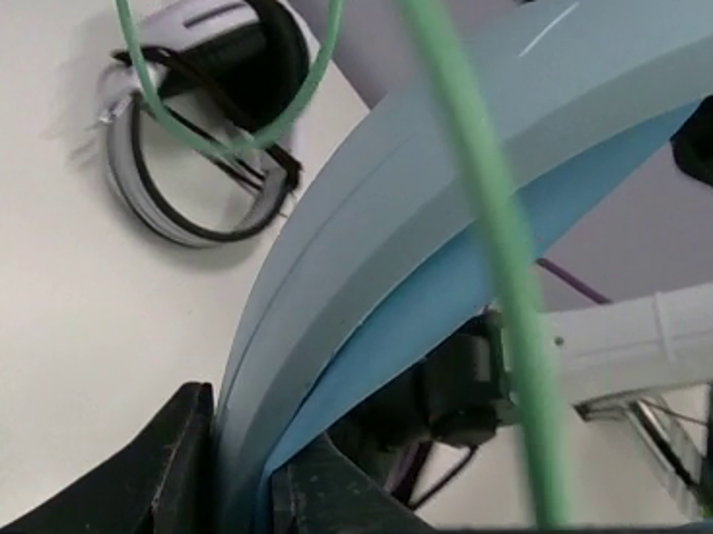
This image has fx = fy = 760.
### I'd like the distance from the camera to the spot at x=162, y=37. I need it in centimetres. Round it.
51 cm.

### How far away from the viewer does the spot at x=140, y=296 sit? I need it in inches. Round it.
20 in from the camera.

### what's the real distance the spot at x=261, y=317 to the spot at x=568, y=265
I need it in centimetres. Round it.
Straight line: 76 cm.

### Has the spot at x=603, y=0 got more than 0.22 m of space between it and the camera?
no

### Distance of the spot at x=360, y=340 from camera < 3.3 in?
no

